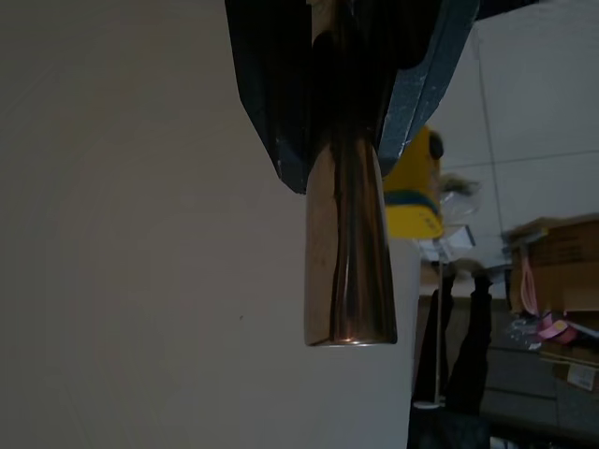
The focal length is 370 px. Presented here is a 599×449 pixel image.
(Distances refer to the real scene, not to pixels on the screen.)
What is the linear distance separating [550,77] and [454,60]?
954 mm

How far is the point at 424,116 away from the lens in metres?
0.068

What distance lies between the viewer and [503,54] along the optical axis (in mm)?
782

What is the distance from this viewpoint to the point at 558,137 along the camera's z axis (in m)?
0.908

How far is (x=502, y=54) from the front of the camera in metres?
0.782

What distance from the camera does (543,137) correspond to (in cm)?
91.9

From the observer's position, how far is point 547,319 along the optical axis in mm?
1182

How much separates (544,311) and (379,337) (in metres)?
1.398

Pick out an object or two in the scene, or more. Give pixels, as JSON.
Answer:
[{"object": "shiny metal pole", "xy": [348, 253]}]

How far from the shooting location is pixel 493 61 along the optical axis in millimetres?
796

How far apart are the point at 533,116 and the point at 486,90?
0.139 meters

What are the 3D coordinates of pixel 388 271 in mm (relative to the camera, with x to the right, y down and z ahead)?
(16, 7, 68)

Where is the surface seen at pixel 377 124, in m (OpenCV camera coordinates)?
(0.015, -0.021, 0.073)

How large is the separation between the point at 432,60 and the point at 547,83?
0.964 metres

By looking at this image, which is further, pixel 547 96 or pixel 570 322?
pixel 570 322

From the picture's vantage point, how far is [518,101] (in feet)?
2.792
